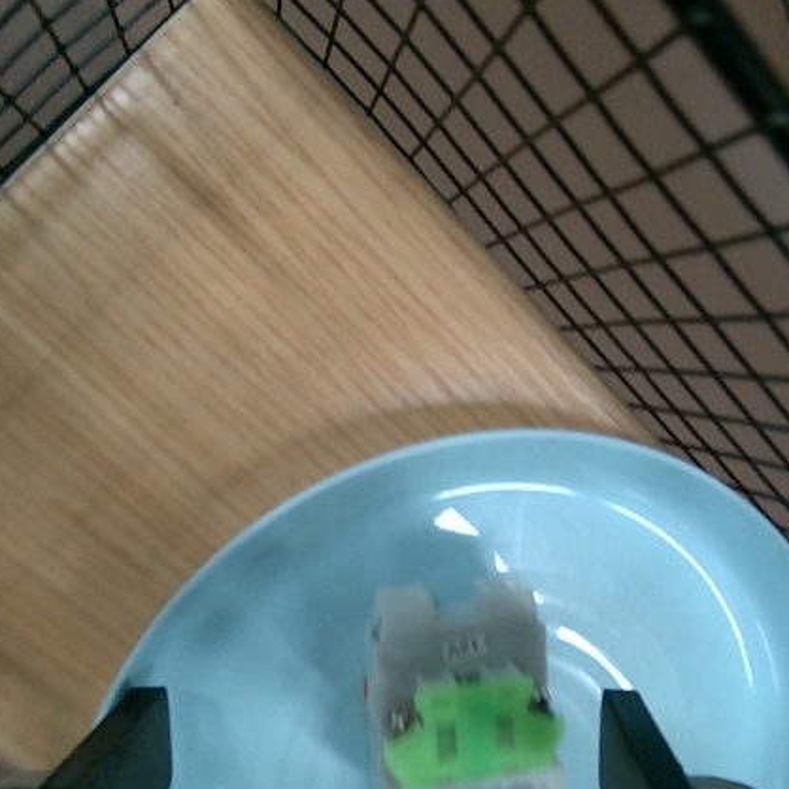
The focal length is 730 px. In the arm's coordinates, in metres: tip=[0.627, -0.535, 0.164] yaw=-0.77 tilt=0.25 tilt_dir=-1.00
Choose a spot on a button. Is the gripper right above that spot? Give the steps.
Button: pixel (463, 748)
Spot straight below the gripper: (384, 730)
Offset right in the picture ≈ 0.011 m
Offset up in the picture ≈ 0.007 m (measured in the arm's xy plane; from this camera angle, the point appears below the landing spot)
Picture right, in the arm's axes = (cos(yaw), sin(yaw)) = (cos(-0.77), sin(-0.77)) = (0.718, -0.696)
Picture up, in the arm's axes = (-sin(yaw), cos(yaw)) = (0.696, 0.718)
Move = offset right × picture right + offset up × picture up = 0.011 × (0.718, -0.696) + 0.007 × (0.696, 0.718) = (0.013, -0.003) m
Target = tip + move = (0.627, -0.535) + (0.013, -0.003) = (0.640, -0.538) m
Length of the move = √(0.013² + (-0.003)²) = 0.013 m
Lined up (within 0.02 m)? 0.013 < 0.02, so yes
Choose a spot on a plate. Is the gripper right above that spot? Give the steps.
Plate: pixel (708, 616)
Spot straight below the gripper: (384, 730)
Offset right in the picture ≈ 0.084 m
Offset up in the picture ≈ 0.017 m
Picture right, in the arm's axes = (cos(yaw), sin(yaw)) = (cos(-0.77), sin(-0.77)) = (0.718, -0.696)
Picture up, in the arm's axes = (-sin(yaw), cos(yaw)) = (0.696, 0.718)
Move = offset right × picture right + offset up × picture up = 0.084 × (0.718, -0.696) + 0.017 × (0.696, 0.718) = (0.072, -0.046) m
Target = tip + move = (0.627, -0.535) + (0.072, -0.046) = (0.699, -0.581) m
Length of the move = √(0.072² + (-0.046)²) = 0.085 m
Lined up (within 0.02 m)? 0.085 ≥ 0.02, so no
